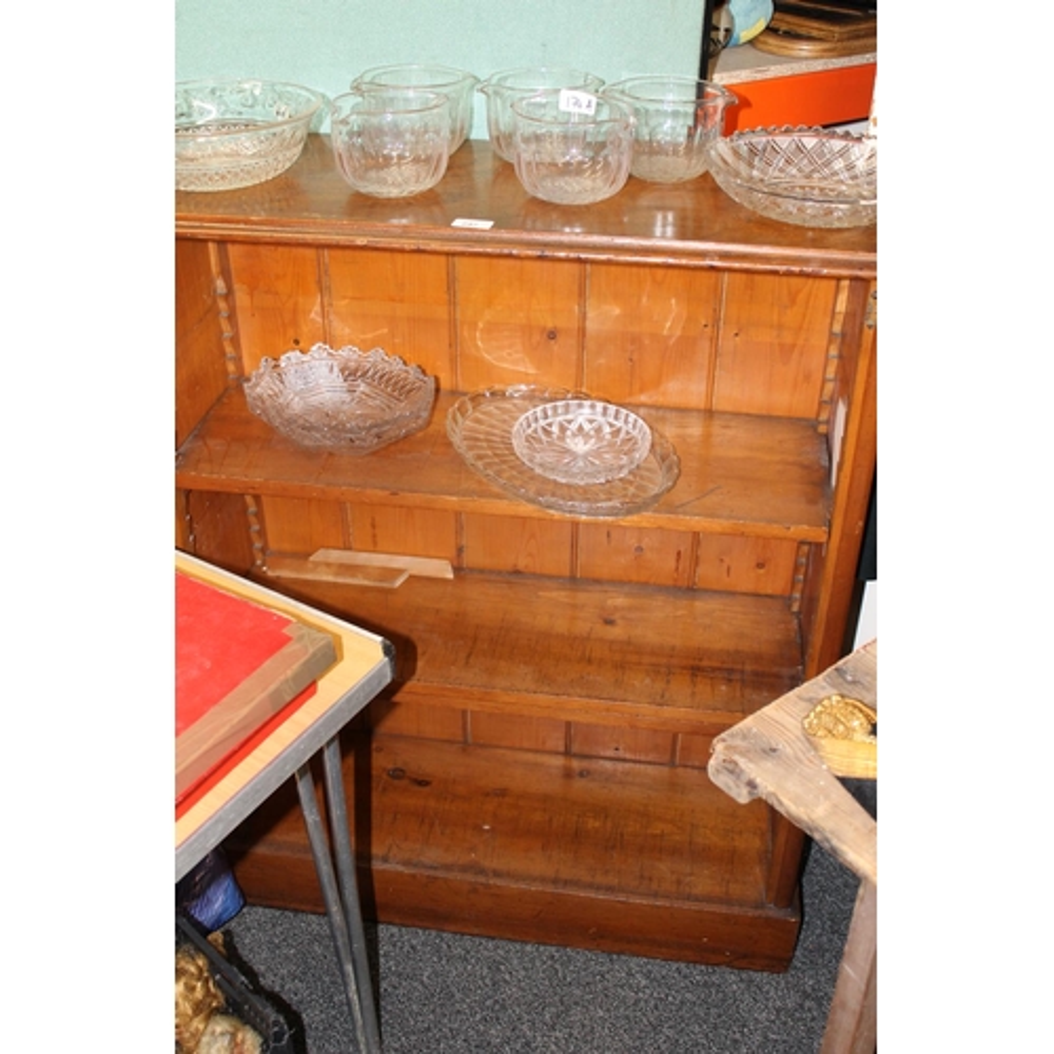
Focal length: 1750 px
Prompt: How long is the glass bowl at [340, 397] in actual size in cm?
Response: At full length, the glass bowl at [340, 397] measures close to 26 centimetres.

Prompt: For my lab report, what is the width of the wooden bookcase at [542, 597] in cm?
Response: The real-world width of the wooden bookcase at [542, 597] is close to 98 centimetres.

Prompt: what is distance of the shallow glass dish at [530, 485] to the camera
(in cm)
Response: The distance between the lens and the shallow glass dish at [530, 485] is 230 centimetres.

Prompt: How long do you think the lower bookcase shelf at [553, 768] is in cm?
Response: At full length, the lower bookcase shelf at [553, 768] measures close to 76 centimetres.

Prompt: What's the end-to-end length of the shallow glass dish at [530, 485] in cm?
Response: The maximum extent of the shallow glass dish at [530, 485] is roughly 30 centimetres.

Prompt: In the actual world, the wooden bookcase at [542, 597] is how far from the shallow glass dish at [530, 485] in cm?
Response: The 3D distance between the wooden bookcase at [542, 597] and the shallow glass dish at [530, 485] comes to 37 centimetres.

